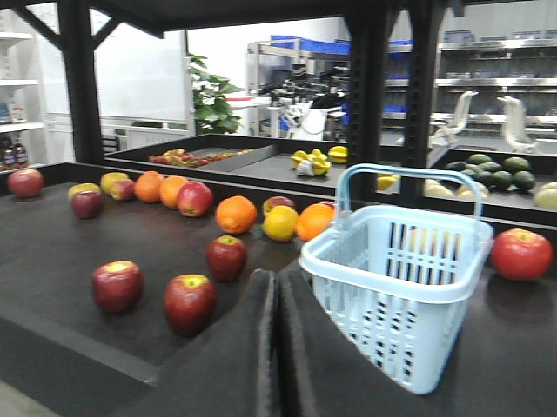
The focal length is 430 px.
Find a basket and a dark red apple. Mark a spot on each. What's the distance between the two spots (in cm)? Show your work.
Basket: pixel (403, 321), depth ≈ 48.2 cm
Dark red apple: pixel (194, 200), depth ≈ 113.7 cm
Gap in the image plane ≈ 38.0 cm
Depth gap = 113.7 − 48.2 = 65.5 cm
Distance = √(gap in the image plane² + depth gap²) = √(38.0² + 65.5²) = 75.7 cm
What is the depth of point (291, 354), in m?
0.080
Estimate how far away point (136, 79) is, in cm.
229.5
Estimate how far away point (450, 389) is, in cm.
51.8
